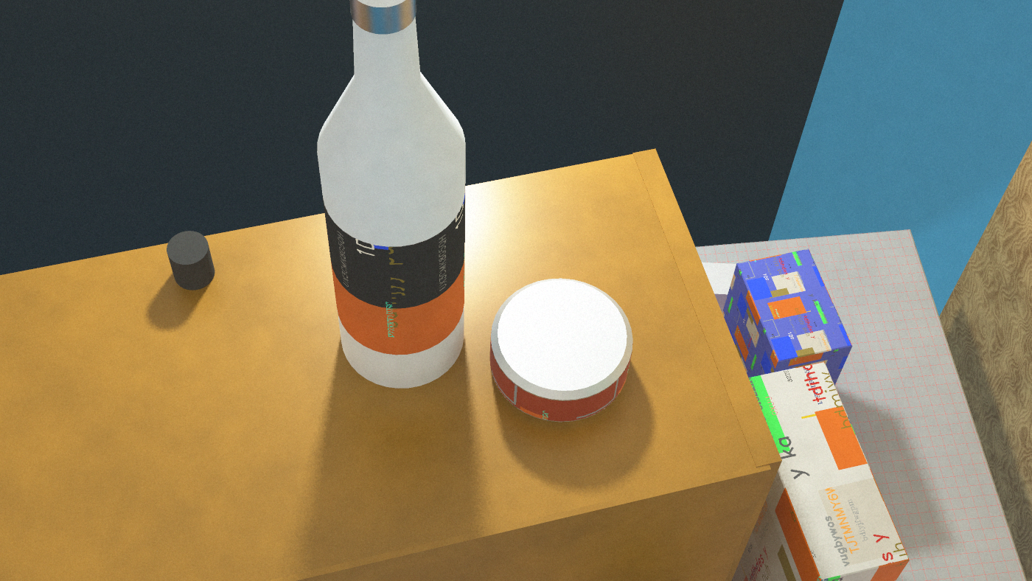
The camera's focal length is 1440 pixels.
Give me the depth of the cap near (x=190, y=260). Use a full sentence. The estimated depth of the cap near (x=190, y=260) from the camera is 886 mm.
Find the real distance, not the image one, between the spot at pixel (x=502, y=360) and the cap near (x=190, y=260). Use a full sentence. The direct distance between the spot at pixel (x=502, y=360) and the cap near (x=190, y=260) works out to 204 mm.
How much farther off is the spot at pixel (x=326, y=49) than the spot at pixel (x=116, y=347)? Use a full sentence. Subtracting the depth of the spot at pixel (x=116, y=347) from that of the spot at pixel (x=326, y=49) gives 608 mm.
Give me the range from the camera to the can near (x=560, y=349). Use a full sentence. Judging by eye, the can near (x=560, y=349) is 853 mm from the camera.
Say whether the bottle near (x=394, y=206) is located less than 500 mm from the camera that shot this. no
